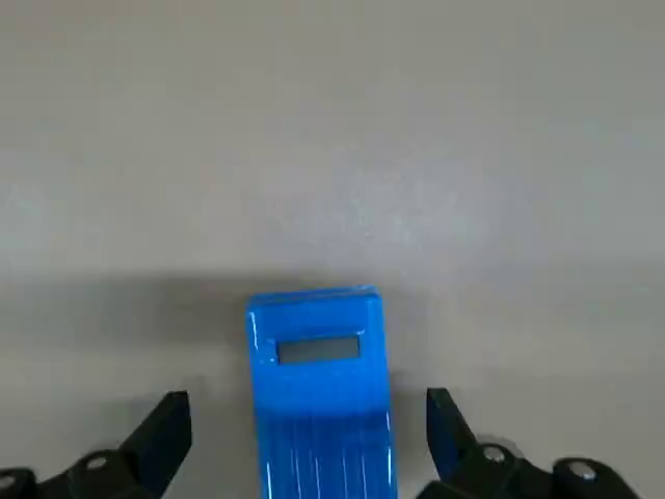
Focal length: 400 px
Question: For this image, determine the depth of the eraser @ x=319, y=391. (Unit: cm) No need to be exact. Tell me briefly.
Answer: Looks like 15 cm.

